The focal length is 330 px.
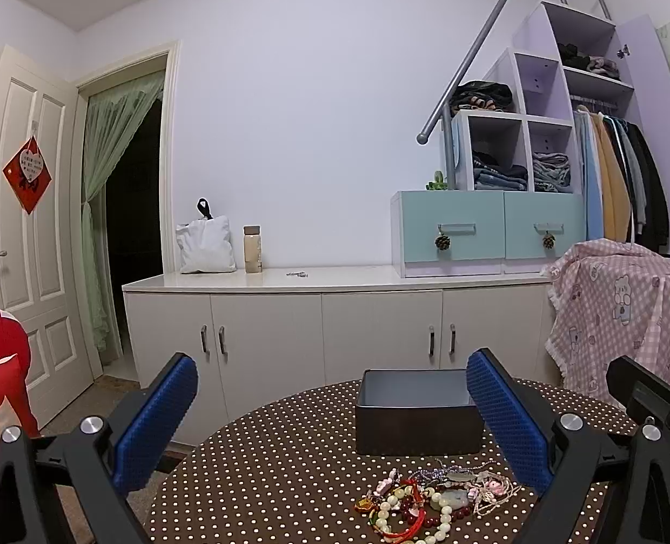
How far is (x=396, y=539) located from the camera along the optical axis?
0.198m

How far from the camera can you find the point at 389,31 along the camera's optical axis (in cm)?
128.0

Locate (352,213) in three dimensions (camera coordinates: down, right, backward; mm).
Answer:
(-248, 75, -1411)

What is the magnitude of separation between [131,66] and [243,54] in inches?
30.29

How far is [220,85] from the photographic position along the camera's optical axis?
1.385m

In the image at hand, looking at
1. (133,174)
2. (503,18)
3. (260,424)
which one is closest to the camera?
(260,424)

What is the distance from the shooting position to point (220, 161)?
1.428 m

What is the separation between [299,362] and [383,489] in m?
0.800

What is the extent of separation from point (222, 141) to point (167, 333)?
2.946 ft

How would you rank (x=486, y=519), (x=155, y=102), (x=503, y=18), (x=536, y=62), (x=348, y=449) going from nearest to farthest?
(x=486, y=519) < (x=348, y=449) < (x=536, y=62) < (x=503, y=18) < (x=155, y=102)

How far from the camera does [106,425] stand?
0.062 m

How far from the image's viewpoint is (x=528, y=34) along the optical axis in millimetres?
1062

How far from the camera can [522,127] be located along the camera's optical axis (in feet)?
3.218

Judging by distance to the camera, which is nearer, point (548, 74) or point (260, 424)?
point (260, 424)

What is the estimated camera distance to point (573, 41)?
102.6cm

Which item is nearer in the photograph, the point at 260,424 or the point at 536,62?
the point at 260,424

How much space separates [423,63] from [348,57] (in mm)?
347

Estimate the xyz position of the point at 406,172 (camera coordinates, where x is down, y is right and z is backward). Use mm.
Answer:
(-423, 304, -1368)

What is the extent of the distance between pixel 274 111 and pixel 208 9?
83.2cm

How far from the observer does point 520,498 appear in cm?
22.1

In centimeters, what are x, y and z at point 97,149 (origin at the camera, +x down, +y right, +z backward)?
(-76.4, -152.0, -164.3)

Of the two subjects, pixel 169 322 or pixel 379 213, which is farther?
pixel 379 213

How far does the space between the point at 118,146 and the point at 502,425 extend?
2208mm
